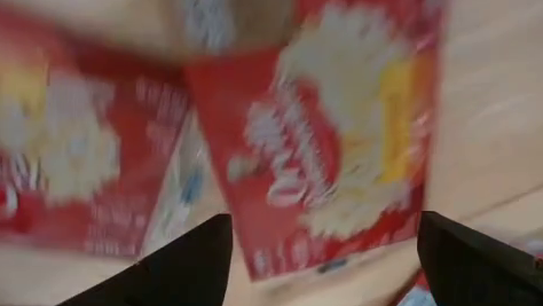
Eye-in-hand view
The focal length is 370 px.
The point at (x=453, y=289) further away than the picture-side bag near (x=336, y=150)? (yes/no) no
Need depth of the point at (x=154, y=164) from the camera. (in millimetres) about 158 millimetres
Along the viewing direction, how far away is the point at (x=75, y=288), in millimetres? about 207 millimetres
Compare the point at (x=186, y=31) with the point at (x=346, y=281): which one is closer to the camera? the point at (x=186, y=31)
